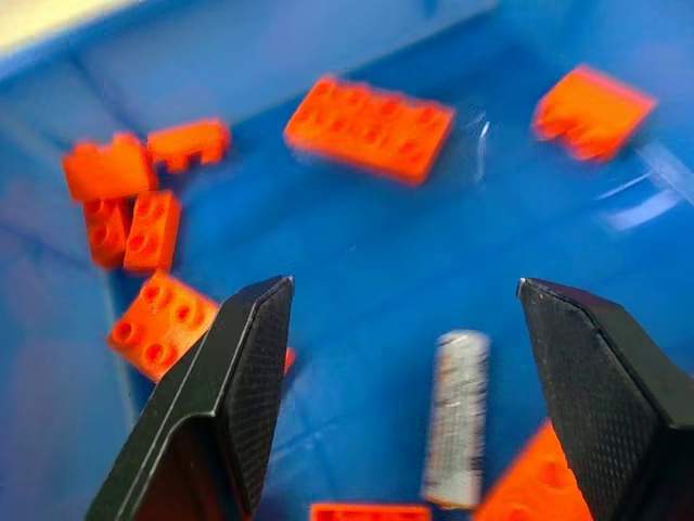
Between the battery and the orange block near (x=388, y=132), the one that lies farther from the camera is the orange block.
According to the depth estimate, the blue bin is 163 mm from the camera.
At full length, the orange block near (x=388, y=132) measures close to 63 mm.
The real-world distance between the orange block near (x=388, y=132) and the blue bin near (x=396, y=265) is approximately 56 mm.
